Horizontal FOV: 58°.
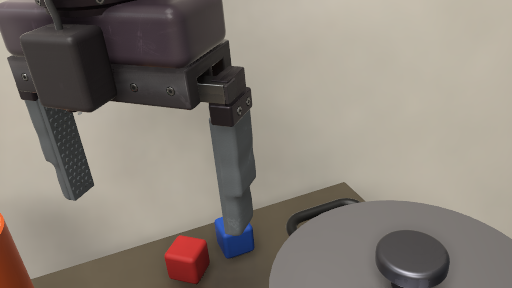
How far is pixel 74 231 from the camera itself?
482 millimetres

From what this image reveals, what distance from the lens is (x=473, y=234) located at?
35.2 cm

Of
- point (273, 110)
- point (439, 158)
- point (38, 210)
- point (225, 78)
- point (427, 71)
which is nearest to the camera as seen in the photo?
point (225, 78)

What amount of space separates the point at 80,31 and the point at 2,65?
0.761 feet

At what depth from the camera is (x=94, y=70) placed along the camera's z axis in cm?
21.0

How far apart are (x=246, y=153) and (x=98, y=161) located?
261mm

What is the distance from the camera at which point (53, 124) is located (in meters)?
0.28

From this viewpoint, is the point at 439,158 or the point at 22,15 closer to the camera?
the point at 22,15

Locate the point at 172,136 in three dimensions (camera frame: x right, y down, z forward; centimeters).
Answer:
(-8.6, -0.8, 47.8)

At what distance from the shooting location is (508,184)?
0.74 m

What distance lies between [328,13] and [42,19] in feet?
1.07

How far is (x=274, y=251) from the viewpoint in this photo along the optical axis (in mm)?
437

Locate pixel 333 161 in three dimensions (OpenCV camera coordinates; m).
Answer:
(0.097, 0.022, 0.578)

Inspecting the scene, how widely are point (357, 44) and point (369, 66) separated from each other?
0.112ft

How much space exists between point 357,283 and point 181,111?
0.808 feet

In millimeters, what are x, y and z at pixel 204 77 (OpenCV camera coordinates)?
(-25, -32, 226)

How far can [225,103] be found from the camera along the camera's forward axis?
0.22 m

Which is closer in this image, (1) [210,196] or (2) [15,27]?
(2) [15,27]

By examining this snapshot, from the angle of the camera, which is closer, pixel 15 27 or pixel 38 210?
pixel 15 27

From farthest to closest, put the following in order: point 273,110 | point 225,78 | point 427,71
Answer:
point 427,71 → point 273,110 → point 225,78

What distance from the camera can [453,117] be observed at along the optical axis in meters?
0.63

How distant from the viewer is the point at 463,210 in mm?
726

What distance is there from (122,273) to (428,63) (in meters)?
0.42
